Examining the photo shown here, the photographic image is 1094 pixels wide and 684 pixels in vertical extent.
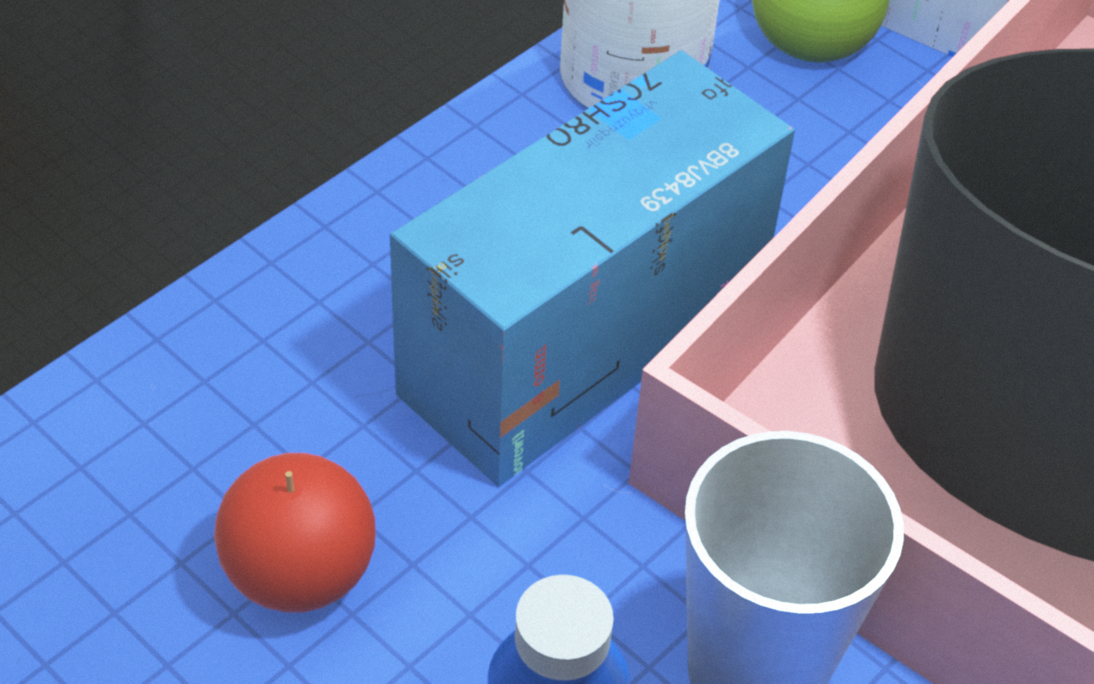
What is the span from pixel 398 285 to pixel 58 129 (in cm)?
152.1

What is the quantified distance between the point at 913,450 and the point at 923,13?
1.024ft

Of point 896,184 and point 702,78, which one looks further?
point 896,184

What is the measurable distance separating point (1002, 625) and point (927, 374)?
96mm

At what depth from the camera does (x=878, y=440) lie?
0.770m

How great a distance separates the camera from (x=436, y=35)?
89.19 inches

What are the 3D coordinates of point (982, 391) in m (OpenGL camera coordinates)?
(0.156, -0.018, -0.654)

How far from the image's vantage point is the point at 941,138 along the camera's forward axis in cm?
72.5

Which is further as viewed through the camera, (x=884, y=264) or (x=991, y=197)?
(x=884, y=264)

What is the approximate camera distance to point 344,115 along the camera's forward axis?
216.7 centimetres

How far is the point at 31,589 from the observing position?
711 mm

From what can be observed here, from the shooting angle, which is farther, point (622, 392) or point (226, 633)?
point (622, 392)

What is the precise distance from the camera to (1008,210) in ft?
2.571

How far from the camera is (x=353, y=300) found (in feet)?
2.664

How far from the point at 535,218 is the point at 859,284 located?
0.189m

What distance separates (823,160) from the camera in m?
0.881

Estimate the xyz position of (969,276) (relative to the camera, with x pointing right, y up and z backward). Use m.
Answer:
(0.149, 0.023, -0.643)
